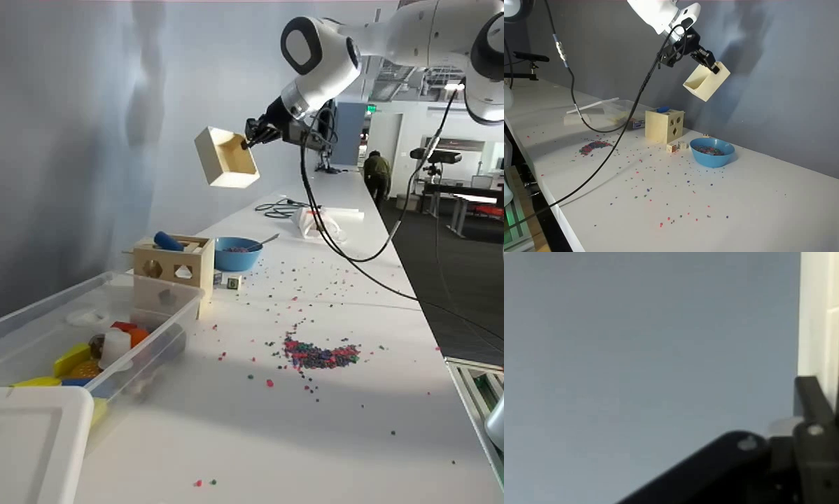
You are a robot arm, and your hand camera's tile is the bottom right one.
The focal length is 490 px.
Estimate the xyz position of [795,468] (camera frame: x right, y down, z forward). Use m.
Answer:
(0.030, 0.022, 0.117)

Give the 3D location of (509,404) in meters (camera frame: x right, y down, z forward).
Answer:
(-0.221, 0.035, 0.717)

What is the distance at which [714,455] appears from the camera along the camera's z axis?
0.115 m

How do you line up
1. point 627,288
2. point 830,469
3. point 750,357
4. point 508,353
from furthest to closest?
1. point 508,353
2. point 627,288
3. point 750,357
4. point 830,469

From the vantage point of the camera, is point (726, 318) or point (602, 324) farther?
point (602, 324)

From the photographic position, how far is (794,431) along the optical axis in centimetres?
12.6

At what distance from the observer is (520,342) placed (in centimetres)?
71.5

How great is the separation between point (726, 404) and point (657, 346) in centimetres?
11.6

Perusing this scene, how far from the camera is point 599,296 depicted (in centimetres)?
63.7

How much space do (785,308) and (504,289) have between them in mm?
451

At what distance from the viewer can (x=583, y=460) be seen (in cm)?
62.8

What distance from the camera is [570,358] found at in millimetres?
657

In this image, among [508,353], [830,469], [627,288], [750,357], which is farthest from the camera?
[508,353]

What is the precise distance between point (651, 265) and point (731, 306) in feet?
0.432

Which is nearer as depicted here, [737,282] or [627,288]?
[737,282]

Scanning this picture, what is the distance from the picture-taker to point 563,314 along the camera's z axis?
0.672 meters

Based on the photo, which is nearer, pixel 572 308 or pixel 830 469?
pixel 830 469

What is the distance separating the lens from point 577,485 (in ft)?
2.067

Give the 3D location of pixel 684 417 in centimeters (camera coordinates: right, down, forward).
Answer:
(1.5, 4.3, 54.4)

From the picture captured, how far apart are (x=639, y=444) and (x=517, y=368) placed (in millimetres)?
241

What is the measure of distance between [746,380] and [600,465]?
0.219 metres

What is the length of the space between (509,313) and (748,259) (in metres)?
0.388

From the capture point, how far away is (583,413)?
63.5cm
